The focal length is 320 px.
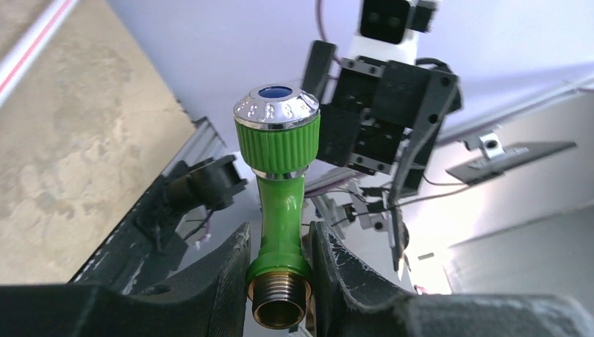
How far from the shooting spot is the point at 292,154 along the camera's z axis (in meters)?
0.132

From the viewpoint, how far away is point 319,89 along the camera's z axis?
26.2 cm

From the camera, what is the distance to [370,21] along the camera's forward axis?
27.0 centimetres

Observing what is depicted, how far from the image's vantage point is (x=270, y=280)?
112mm

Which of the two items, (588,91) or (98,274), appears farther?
(588,91)

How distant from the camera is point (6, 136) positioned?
0.384 m

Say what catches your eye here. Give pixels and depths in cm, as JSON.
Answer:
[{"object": "faucet", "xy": [281, 201], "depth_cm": 13.9}]

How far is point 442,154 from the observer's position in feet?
3.231

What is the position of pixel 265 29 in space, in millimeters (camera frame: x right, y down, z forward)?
(-68, -302, 695)

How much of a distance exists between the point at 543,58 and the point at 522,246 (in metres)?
2.611

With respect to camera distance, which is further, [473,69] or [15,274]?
[473,69]

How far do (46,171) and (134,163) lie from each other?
149mm

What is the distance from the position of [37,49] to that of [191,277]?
0.518 m

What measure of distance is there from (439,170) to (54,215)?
970 millimetres

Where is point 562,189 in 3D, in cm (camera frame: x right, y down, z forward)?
(222.9, 17.6, 257.1)

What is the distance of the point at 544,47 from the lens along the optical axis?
662 mm

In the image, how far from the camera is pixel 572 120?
88.93 inches

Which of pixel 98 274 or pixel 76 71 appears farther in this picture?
pixel 76 71
